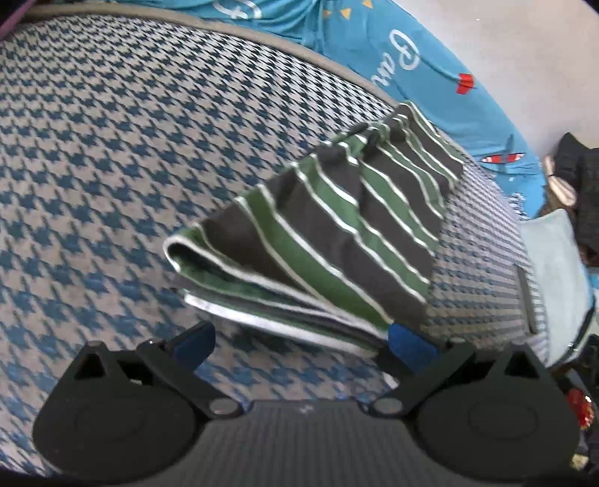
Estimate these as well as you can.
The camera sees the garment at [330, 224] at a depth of 243 mm.
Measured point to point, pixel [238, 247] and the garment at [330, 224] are 91 mm apart.
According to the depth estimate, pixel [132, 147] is 176 mm from the camera.
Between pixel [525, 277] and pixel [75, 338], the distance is 789 mm.
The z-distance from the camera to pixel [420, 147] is 388 mm.
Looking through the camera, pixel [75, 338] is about 113 mm away.
